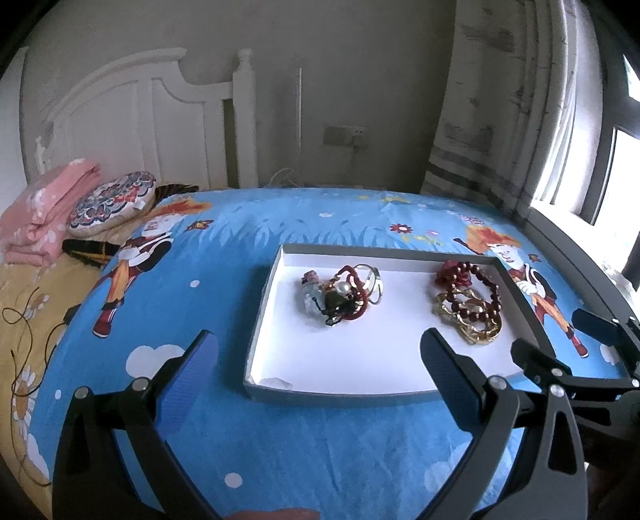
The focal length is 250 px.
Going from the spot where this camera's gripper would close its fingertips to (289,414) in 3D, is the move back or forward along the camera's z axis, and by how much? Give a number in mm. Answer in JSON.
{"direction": "forward", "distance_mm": 30}

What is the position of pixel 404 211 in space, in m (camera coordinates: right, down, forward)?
(0.163, -0.100, 0.448)

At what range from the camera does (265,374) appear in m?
0.185

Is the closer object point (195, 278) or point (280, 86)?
point (195, 278)

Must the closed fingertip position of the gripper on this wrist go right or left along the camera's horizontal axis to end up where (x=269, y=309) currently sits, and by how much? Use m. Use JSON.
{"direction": "left", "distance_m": 0.046}

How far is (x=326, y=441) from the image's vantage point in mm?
144

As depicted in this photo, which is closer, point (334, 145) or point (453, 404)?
point (453, 404)

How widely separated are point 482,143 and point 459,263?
569 mm

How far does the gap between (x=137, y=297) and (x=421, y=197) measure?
0.567 m

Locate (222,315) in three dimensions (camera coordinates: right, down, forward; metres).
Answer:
(-0.099, 0.053, 0.235)

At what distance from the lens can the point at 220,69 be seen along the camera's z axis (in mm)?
651

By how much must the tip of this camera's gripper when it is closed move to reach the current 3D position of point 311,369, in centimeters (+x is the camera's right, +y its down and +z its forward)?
(-0.7, 5.3, 6.1)

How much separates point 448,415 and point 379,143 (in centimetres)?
95.3

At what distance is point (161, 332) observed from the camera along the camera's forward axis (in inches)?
8.22

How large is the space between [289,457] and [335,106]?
3.217 ft

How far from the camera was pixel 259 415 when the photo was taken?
15.8cm

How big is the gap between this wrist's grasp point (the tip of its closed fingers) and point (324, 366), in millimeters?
83

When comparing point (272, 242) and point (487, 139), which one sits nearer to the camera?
point (272, 242)

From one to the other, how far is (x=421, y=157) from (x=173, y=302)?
1.014 meters

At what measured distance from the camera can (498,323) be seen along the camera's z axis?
0.213m

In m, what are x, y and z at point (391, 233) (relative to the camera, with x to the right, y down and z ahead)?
(0.115, -0.048, 0.378)

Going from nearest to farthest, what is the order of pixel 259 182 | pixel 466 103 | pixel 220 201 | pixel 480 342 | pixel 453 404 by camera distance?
pixel 453 404, pixel 480 342, pixel 220 201, pixel 466 103, pixel 259 182

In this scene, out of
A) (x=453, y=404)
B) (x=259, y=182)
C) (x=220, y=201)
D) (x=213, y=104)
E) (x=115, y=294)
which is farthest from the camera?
(x=259, y=182)

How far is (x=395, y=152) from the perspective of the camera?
2.951 ft

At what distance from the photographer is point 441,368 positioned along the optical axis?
0.084 metres

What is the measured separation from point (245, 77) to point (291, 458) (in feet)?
3.239

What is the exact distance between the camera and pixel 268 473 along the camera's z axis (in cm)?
12.1
